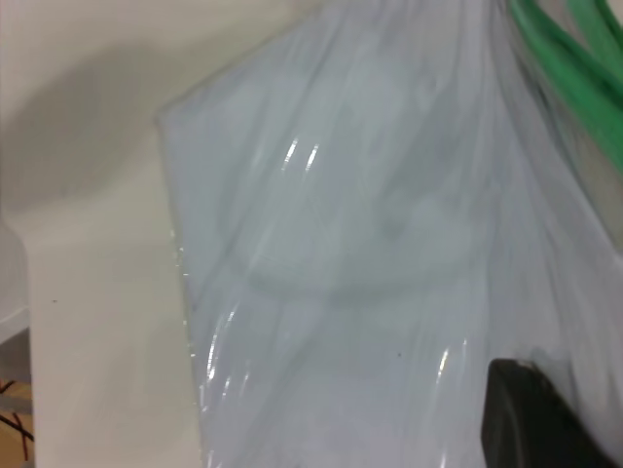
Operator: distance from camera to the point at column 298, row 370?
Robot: 23.1 centimetres
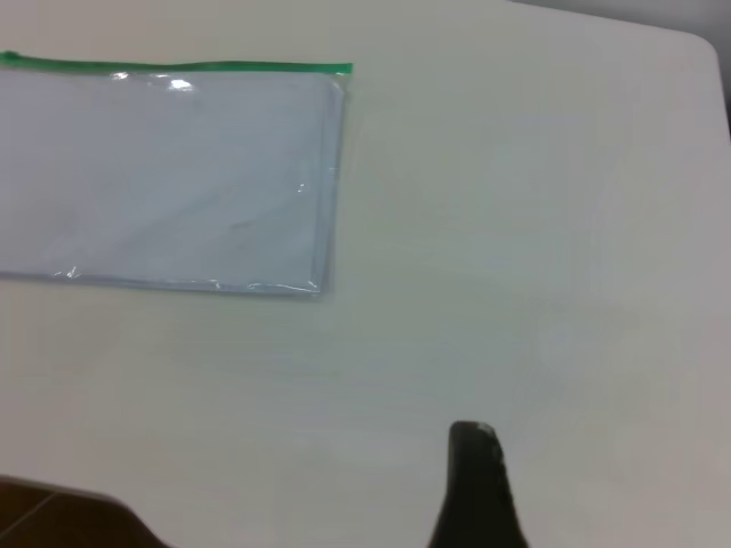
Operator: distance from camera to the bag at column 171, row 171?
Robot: 58.4 centimetres
